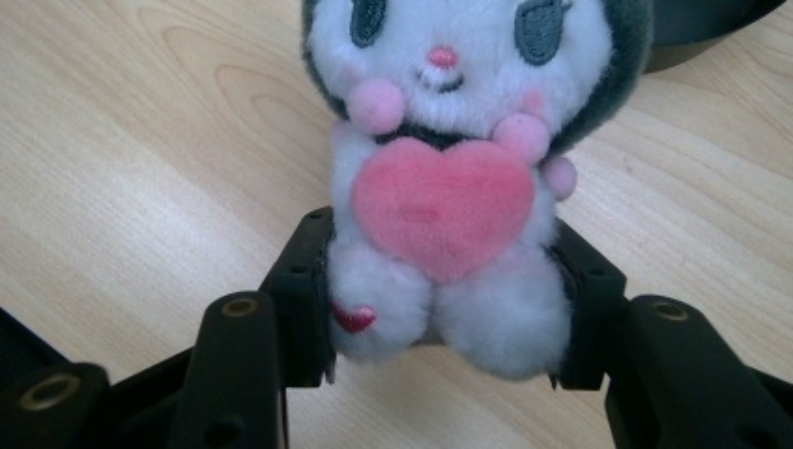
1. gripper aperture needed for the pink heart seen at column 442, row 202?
1.1 in
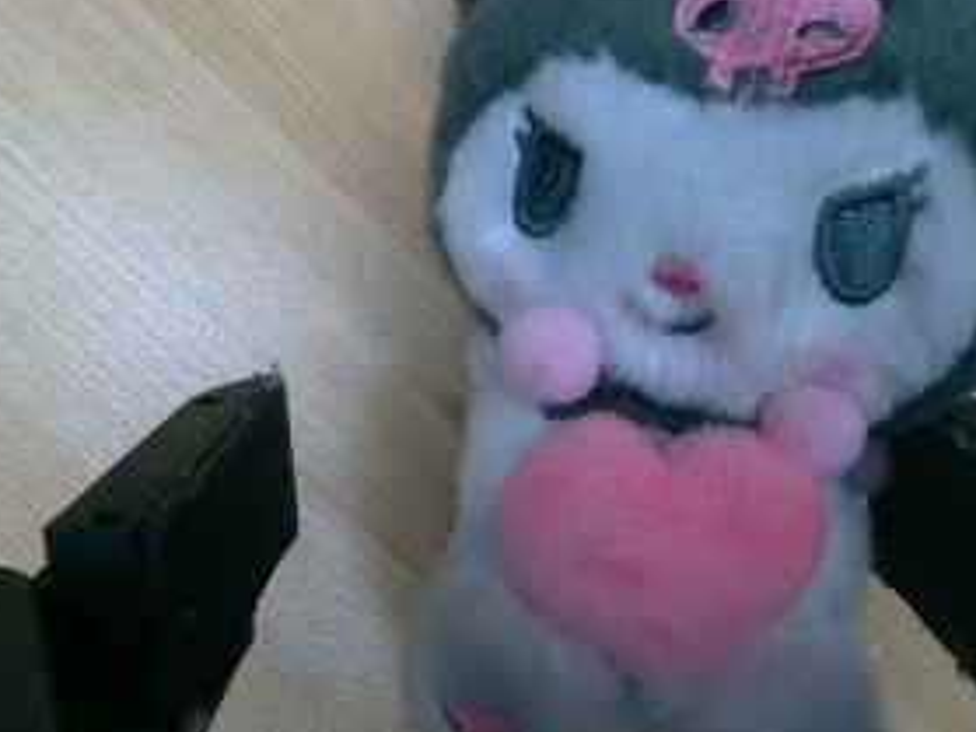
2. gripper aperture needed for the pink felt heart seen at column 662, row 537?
1.0 in
